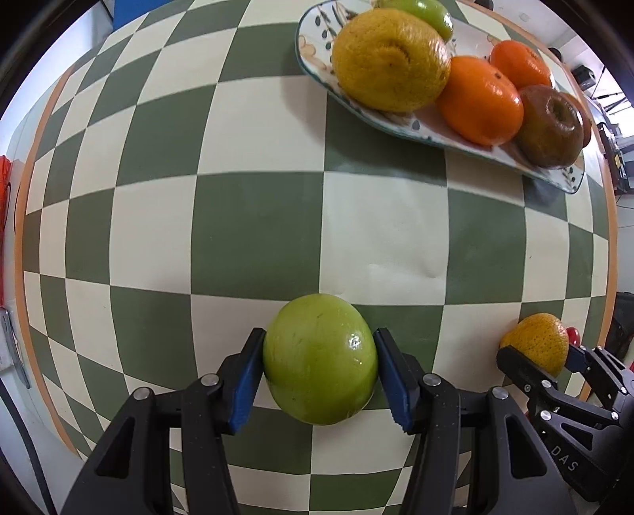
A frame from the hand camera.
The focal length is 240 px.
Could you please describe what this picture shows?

A black gripper holds a round green fruit above a green and white checkered surface, with a patterned plate of assorted fruit at the top and another gripper by a yellow-orange fruit at the right.

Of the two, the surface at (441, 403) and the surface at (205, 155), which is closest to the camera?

the surface at (441, 403)

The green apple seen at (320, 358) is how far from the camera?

approximately 8.9 cm

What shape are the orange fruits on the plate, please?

Round, roughly spherical

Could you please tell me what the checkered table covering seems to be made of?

It seems to be made of smooth plastic or vinyl.

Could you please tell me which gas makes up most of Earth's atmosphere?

Nitrogen

